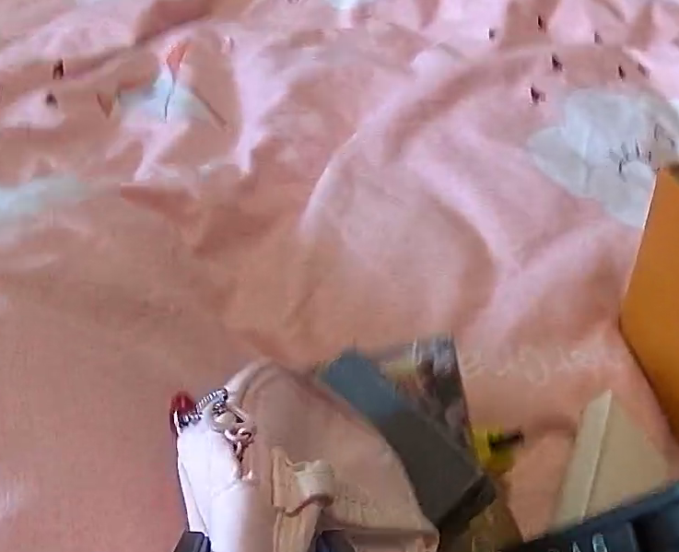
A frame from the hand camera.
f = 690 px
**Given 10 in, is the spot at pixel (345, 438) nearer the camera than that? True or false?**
true

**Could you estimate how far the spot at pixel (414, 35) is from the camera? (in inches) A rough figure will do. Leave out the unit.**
24

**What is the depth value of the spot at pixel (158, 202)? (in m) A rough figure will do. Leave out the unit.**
0.39

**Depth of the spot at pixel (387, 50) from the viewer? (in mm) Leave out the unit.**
586

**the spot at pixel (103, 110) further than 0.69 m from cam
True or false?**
false

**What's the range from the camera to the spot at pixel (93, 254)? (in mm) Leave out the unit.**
294

